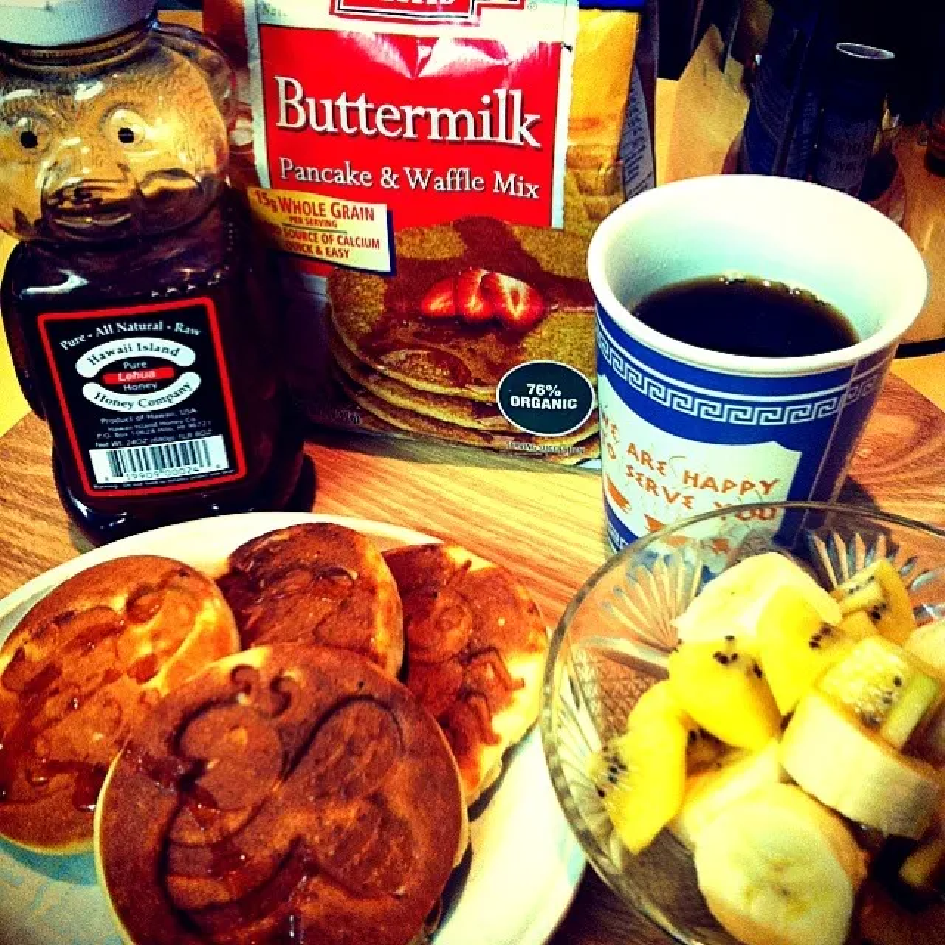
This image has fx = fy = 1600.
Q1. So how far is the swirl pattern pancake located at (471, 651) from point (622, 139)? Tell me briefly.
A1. 6 in

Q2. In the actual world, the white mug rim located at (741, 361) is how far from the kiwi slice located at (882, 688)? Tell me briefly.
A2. Somewhere around 3 in.

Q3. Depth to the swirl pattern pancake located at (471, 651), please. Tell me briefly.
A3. Close to 16 in.

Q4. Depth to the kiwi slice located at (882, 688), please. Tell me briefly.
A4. Its depth is about 14 in.

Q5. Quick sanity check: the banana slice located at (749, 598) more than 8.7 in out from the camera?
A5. yes

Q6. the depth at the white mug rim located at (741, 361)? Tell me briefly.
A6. The camera is 15 in from the white mug rim located at (741, 361).

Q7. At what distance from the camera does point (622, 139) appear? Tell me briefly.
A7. Close to 17 in.

